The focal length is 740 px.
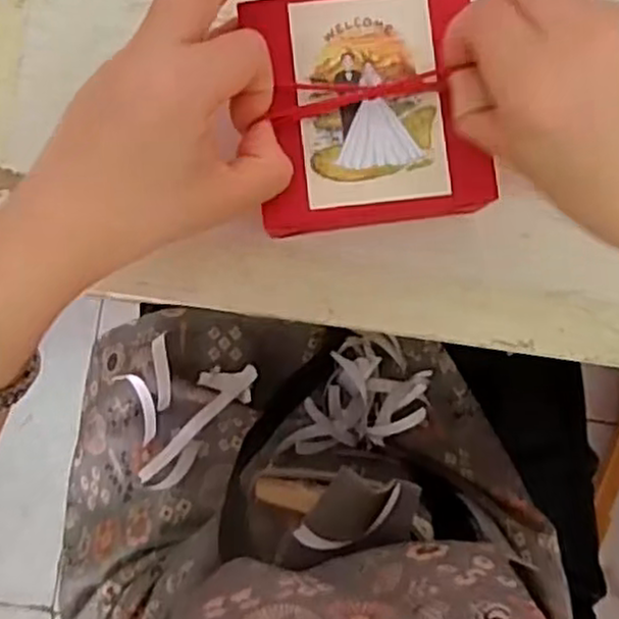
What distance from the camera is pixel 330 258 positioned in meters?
0.355

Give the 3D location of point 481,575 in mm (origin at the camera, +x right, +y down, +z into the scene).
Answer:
(82, 125, 364)

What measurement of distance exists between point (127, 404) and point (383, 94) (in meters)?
0.352

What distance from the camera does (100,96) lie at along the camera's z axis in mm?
264

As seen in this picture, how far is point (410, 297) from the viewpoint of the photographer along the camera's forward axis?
35.8cm

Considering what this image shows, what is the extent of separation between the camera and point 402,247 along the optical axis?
357 mm

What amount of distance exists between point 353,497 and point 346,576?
44mm

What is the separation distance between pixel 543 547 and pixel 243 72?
0.378 meters

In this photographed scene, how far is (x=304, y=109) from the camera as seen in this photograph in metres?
0.308

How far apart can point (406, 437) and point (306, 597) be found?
0.758ft

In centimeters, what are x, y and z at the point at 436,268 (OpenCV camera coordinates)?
(6.2, -2.1, 35.9)

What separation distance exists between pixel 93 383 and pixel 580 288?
39.8 cm

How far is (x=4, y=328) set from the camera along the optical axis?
278 mm

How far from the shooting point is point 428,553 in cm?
39.4

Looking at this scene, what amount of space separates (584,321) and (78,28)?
0.955 ft

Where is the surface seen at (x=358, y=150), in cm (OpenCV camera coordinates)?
(2.0, -6.8, 30.7)

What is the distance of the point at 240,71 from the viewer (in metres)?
0.274

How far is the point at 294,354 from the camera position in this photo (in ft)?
1.873
